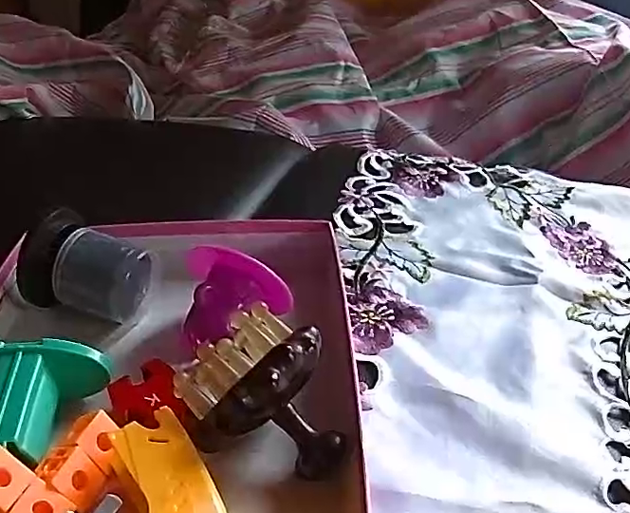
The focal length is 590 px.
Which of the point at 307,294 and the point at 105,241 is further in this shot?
the point at 307,294

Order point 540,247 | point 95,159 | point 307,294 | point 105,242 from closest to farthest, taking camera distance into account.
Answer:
1. point 105,242
2. point 307,294
3. point 540,247
4. point 95,159

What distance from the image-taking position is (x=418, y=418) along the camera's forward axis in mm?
258

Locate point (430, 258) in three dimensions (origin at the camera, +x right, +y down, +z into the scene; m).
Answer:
(0.074, 0.000, 0.373)

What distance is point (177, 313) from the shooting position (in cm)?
30.6

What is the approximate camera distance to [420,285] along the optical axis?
13.67 inches

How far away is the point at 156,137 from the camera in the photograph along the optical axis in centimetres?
54.2

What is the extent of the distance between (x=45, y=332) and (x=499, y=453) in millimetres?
241

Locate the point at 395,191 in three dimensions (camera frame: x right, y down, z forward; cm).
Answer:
(6.1, -5.1, 44.3)

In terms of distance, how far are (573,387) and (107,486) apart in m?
0.237

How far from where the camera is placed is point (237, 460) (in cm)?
22.7

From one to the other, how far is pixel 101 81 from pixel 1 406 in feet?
1.789

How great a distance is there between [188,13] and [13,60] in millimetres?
329

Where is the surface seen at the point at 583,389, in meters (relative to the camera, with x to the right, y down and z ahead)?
(0.147, 0.064, 0.285)

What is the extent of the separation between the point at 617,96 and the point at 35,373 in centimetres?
62.9

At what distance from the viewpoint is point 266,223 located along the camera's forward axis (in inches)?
13.07

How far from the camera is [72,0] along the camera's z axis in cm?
135.1

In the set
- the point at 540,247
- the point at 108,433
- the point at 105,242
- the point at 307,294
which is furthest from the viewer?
the point at 540,247

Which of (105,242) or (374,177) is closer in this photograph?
(105,242)

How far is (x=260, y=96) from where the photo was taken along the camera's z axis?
0.679 m

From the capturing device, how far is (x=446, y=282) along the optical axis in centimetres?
35.3

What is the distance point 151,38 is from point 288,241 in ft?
2.174

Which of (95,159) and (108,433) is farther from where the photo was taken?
(95,159)
